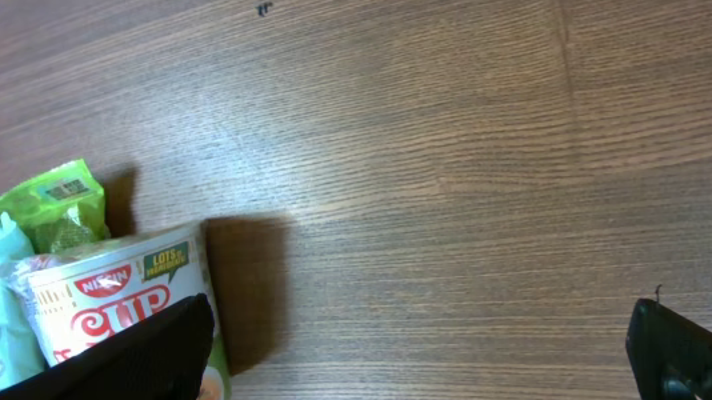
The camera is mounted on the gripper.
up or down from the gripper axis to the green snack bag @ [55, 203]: down
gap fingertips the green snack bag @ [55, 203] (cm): 30.5
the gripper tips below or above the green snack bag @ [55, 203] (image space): below
